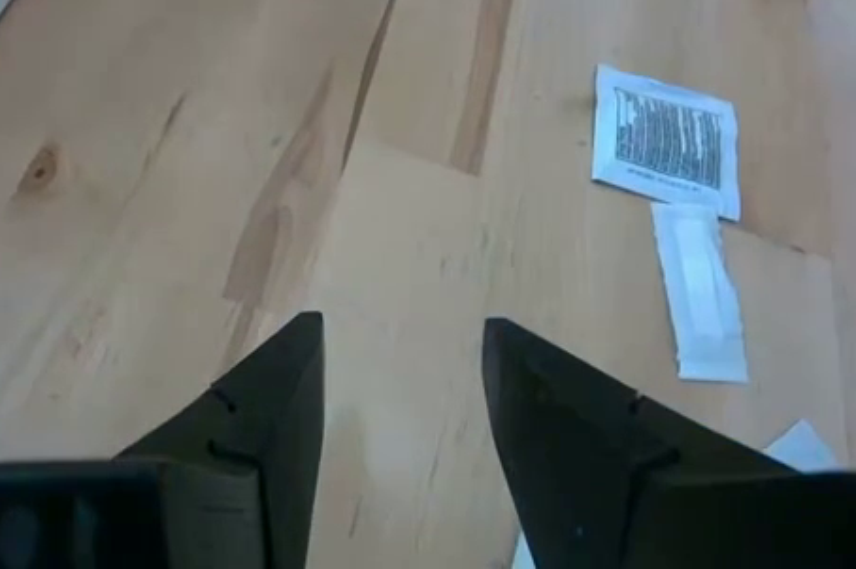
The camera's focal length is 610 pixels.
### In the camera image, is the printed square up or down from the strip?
Up

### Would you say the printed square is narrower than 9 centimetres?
Yes

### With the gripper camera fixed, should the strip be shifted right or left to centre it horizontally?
Left

